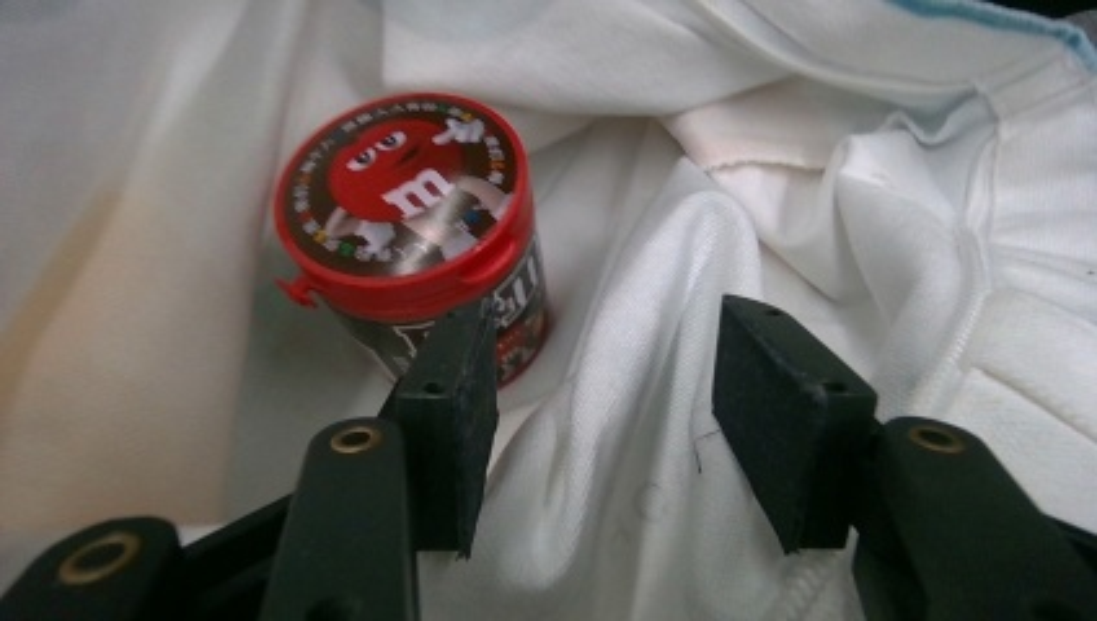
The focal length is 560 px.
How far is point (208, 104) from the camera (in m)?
0.16
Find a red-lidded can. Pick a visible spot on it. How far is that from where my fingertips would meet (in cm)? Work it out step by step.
Where the fingertips would meet: at (596, 347), depth ≈ 11.4 cm
Red-lidded can: at (404, 197), depth ≈ 13.3 cm
Forward = object depth − fingertip depth = 13.3 − 11.4 = 1.9 cm
Right of the fingertips ≈ -4.4 cm
Down from the fingertips ≈ -3.4 cm
Total distance = √(forward² + right² + down²) = √(1.9² + (-4.4)² + (-3.4)²) = 5.9 cm
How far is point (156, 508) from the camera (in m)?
0.15
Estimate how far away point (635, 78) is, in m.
0.18
